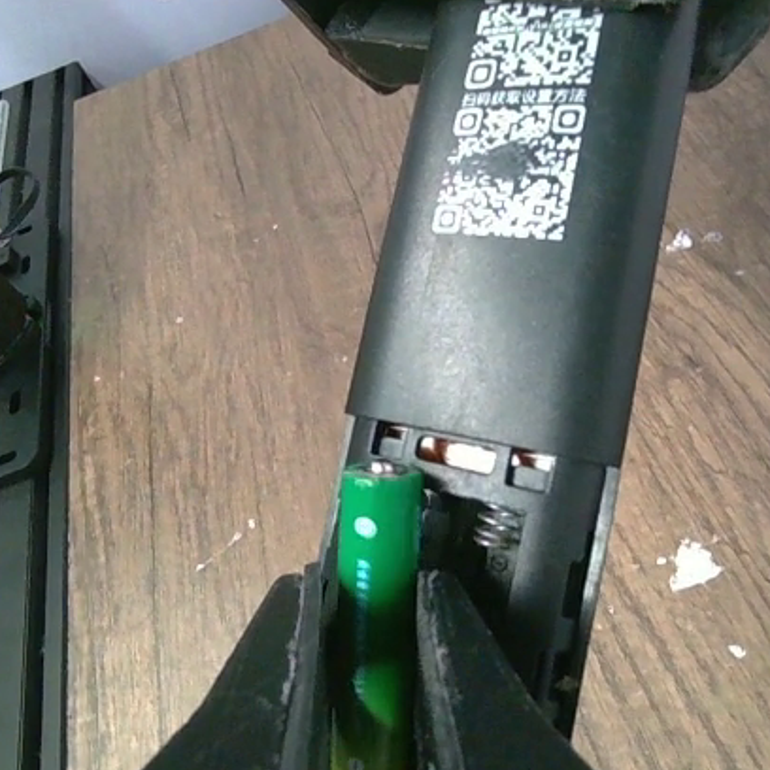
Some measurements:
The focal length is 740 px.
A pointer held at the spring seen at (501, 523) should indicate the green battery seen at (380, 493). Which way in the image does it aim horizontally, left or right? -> Left
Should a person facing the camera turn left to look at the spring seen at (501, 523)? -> Yes
